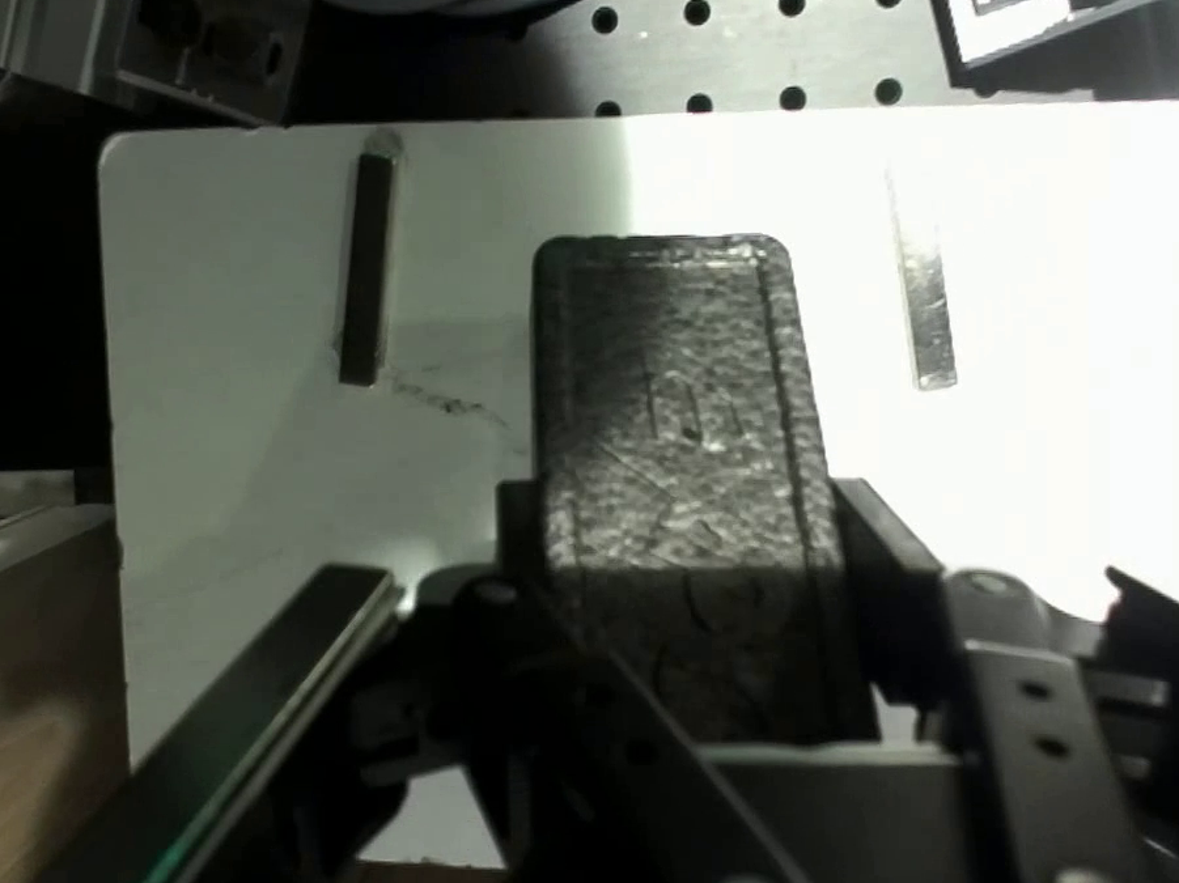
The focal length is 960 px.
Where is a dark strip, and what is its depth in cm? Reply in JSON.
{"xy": [374, 174], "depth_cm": 24.6}
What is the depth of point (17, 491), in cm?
124.9
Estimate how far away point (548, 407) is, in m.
0.166
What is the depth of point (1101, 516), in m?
0.229
